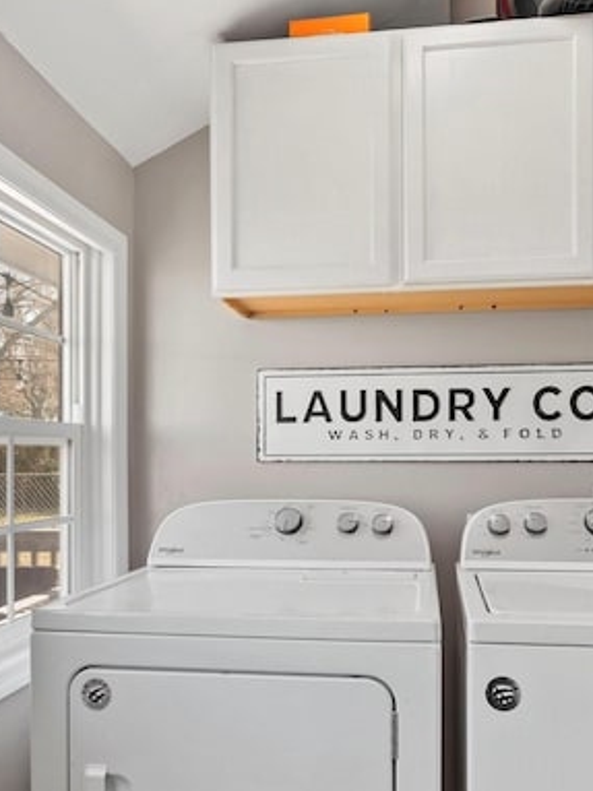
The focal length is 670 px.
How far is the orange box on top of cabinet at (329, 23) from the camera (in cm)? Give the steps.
Opposite edges: (287, 30), (372, 21)
True size ~ 22.4 cm
Size in pixels = sqrt((372 - 287)**2 + (30 - 21)**2) = 85 px
Depth = focal length * true size / size in pixels = 670 * 22.4 / 85 = 176.6 cm
